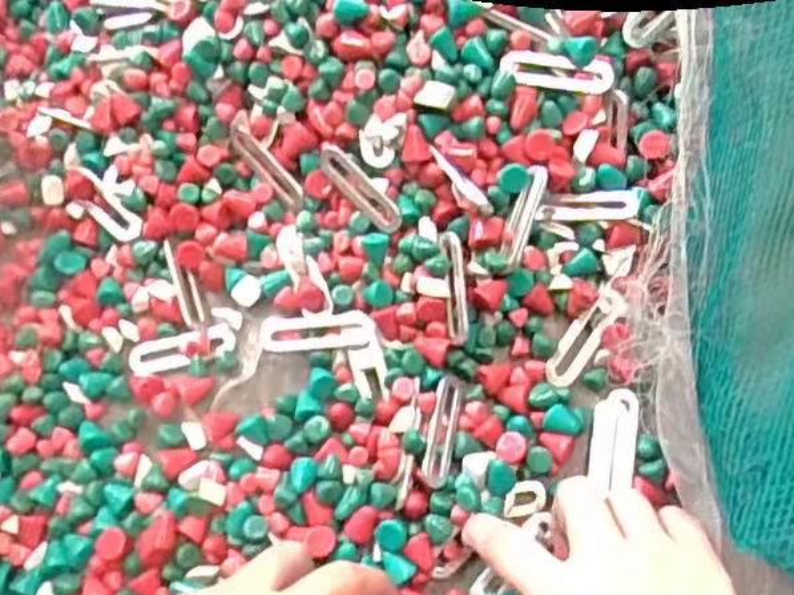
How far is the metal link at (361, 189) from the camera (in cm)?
42.6
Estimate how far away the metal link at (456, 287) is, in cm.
41.5
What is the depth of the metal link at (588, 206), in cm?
41.9
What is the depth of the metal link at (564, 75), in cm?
42.3
